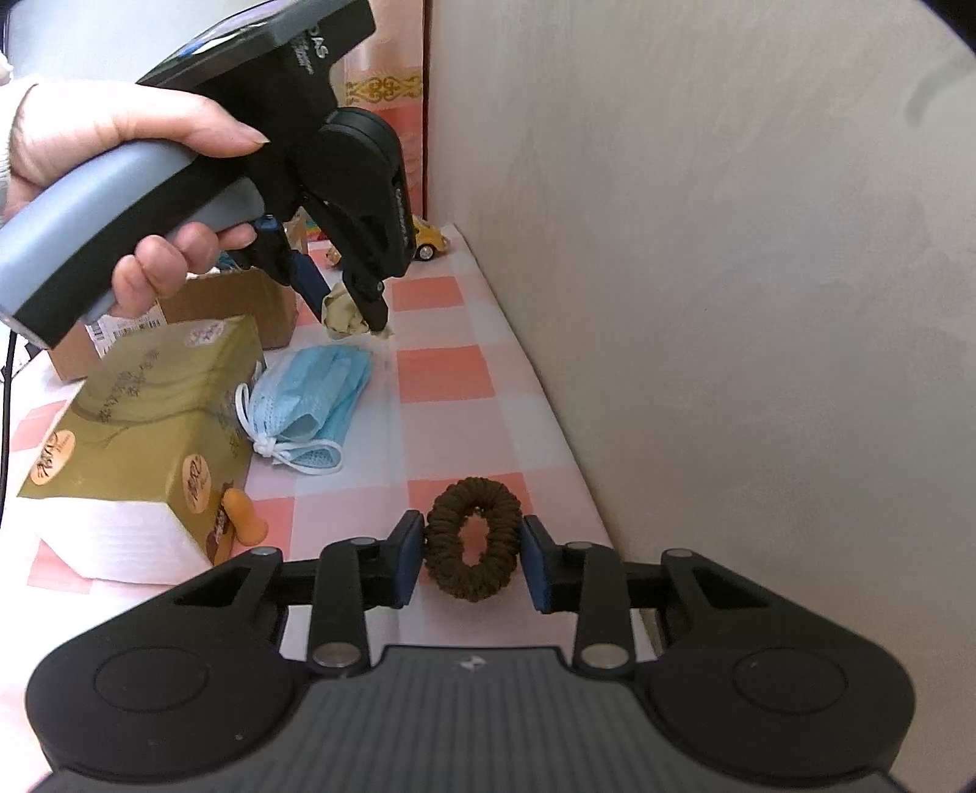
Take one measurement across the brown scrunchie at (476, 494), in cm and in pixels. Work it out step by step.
Actual span ≈ 3.7 cm
Edge pixels: (467, 600), (476, 477)
Span in pixels = √((476 − 467)² + (600 − 477)²) = 123 px
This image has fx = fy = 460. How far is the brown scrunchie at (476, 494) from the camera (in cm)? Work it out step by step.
Distance from the camera = focal length × actual span ÷ span in pixels = 460 × 3.7 ÷ 123 = 13.8 cm
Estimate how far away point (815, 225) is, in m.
0.075
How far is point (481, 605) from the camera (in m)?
0.166
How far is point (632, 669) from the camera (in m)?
0.053
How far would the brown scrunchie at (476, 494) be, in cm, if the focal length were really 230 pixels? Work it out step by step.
Distance from the camera = focal length × actual span ÷ span in pixels = 230 × 3.7 ÷ 123 = 6.9 cm
